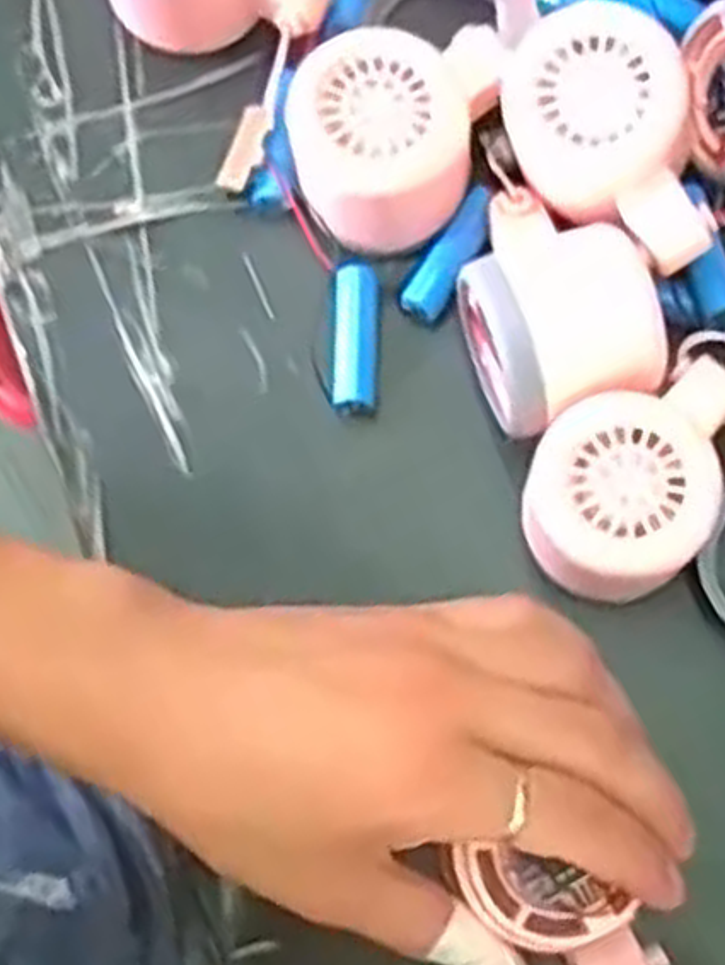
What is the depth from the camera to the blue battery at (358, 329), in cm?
43.9
